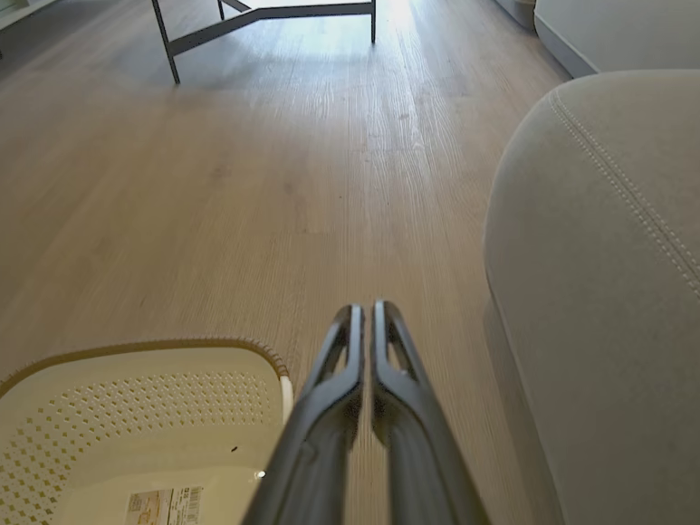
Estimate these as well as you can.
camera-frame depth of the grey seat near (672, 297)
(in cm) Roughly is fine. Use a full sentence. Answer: The grey seat near (672, 297) lies at roughly 26 cm from the camera.
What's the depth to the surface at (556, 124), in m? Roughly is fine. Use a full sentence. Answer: The camera sees the surface at (556, 124) at a depth of 0.42 m.
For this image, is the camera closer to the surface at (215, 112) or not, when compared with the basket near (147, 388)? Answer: no
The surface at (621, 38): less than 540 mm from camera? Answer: no
